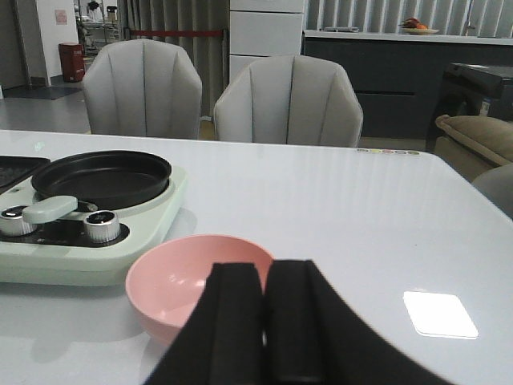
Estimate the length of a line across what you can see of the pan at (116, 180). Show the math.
Physical span ≈ 16.1 cm
Edges: (31, 180), (167, 180)
Apparent span = 167 - 31 = 136 px
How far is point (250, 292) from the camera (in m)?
0.095
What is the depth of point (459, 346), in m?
0.355
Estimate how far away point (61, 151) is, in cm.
80.7
